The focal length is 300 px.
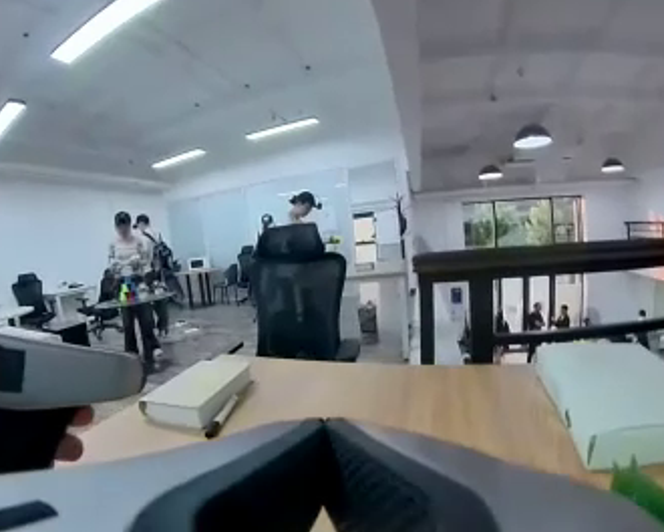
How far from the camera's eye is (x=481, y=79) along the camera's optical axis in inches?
156.24

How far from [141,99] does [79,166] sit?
5.738ft

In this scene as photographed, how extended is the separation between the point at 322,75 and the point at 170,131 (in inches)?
125.38

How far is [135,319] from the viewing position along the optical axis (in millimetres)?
3033

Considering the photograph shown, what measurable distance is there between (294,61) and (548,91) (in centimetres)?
413.1

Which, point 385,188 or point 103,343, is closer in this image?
point 103,343

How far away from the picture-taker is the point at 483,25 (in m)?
2.884

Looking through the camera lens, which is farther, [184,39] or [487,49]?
[487,49]

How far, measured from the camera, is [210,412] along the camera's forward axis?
1.695 feet

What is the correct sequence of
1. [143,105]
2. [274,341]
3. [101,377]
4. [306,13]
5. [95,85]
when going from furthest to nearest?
[143,105], [95,85], [306,13], [274,341], [101,377]

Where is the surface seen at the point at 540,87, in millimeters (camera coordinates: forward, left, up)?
(3976, -3388, 2912)

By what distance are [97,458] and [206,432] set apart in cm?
20.1

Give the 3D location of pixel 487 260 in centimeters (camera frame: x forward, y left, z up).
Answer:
(71.4, -39.1, 1.4)

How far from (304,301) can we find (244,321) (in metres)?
3.163

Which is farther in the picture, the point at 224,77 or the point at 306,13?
the point at 224,77

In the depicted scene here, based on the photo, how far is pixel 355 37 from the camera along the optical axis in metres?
3.366

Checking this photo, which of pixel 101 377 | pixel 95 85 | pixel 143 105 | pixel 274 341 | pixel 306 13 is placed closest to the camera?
pixel 101 377

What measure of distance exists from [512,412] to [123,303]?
9.739ft

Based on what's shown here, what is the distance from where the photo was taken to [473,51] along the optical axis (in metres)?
3.396

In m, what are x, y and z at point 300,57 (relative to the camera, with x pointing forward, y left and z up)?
(3.716, 0.422, 2.885)

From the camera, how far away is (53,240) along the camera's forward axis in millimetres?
4142

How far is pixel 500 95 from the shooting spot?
4.341m

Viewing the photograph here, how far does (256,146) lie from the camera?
546.2cm
